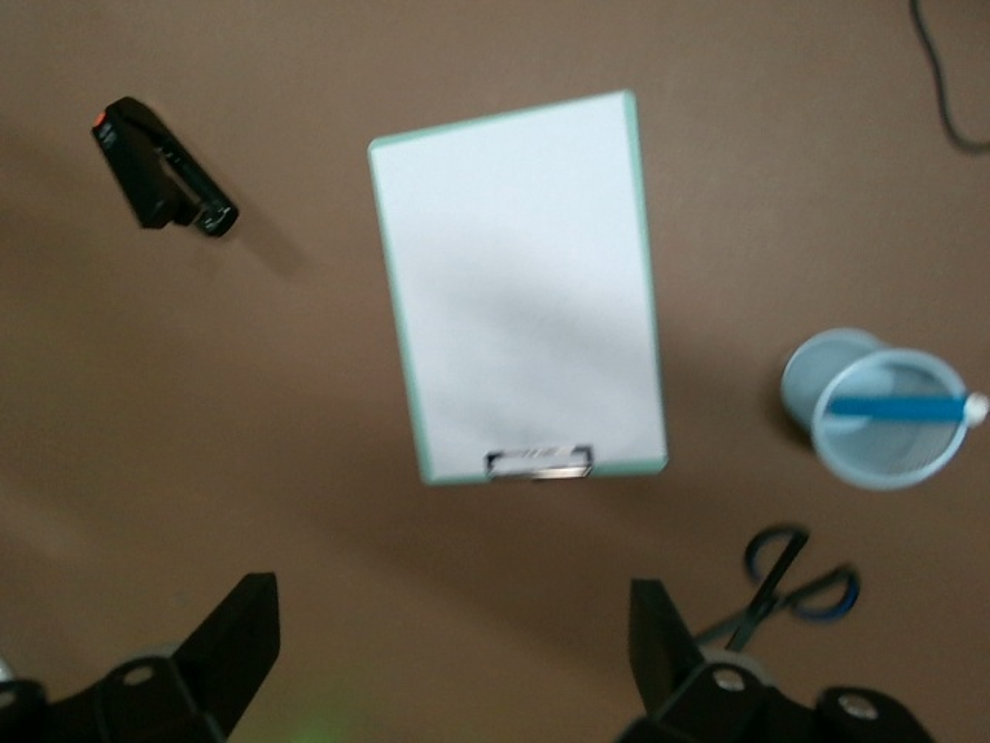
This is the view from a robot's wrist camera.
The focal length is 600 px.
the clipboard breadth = 224 mm.
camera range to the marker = 390 mm.
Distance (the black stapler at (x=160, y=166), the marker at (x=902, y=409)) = 589 mm.
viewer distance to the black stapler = 492 mm.
